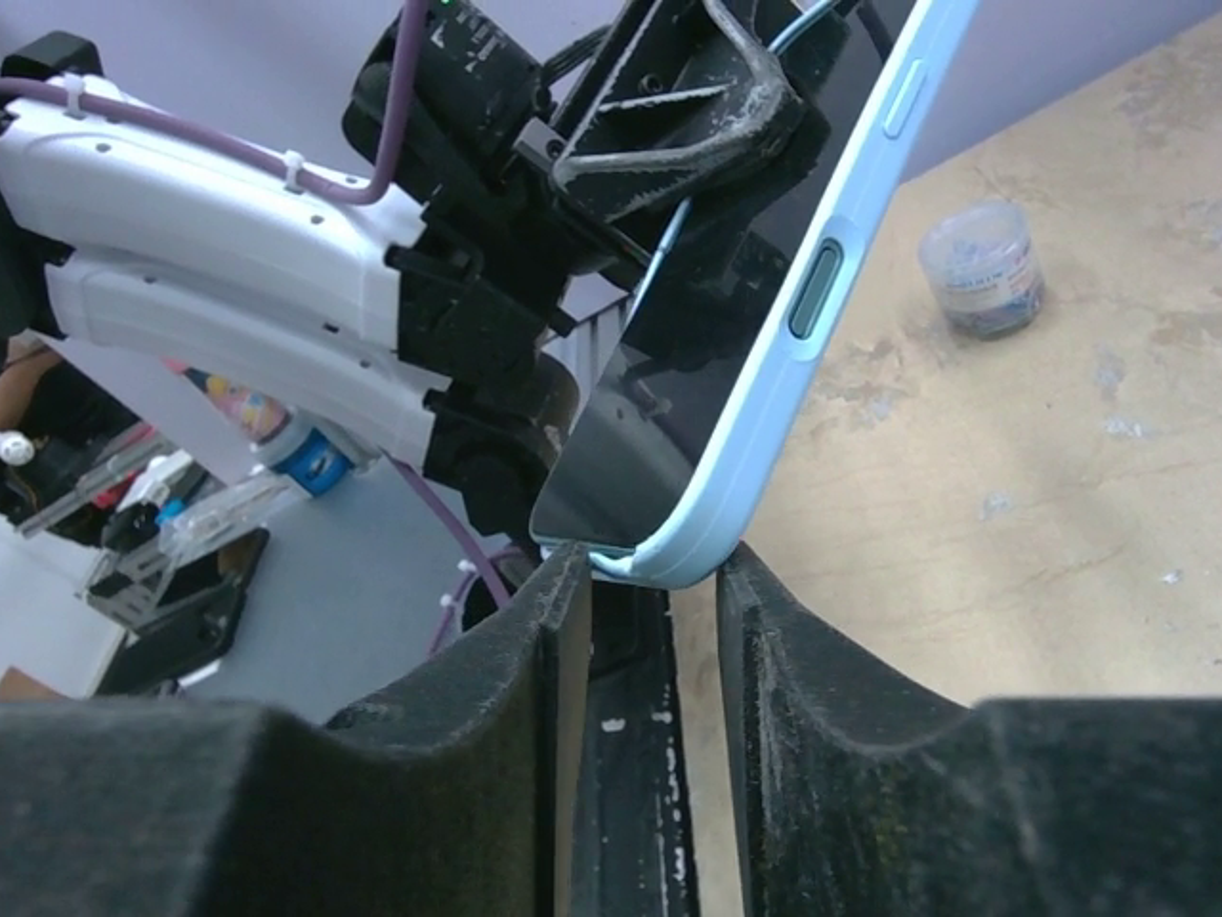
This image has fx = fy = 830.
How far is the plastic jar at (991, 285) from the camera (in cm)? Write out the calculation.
Physical size ~ 7.2 cm
Edges: (961, 213), (1010, 331)
Size in pixels = sqrt((1010 - 961)**2 + (331 - 213)**2) = 128 px
Distance from the camera = focal length * physical size / size in pixels = 830 * 7.2 / 128 = 46.7 cm
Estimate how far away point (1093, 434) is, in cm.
39.5
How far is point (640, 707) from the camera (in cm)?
42.5
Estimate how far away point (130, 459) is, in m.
1.374
